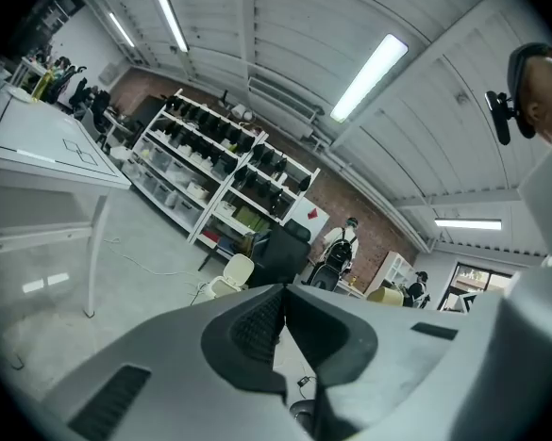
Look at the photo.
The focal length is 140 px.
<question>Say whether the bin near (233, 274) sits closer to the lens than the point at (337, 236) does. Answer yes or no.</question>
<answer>yes</answer>
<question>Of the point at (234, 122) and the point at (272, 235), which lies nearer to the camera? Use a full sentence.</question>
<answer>In this photo, of the point at (234, 122) and the point at (272, 235), the one closer to the camera is the point at (272, 235).</answer>
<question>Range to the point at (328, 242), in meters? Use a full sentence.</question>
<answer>The distance between the lens and the point at (328, 242) is 2.00 metres.</answer>
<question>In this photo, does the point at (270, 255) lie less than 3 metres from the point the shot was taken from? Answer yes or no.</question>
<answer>yes</answer>
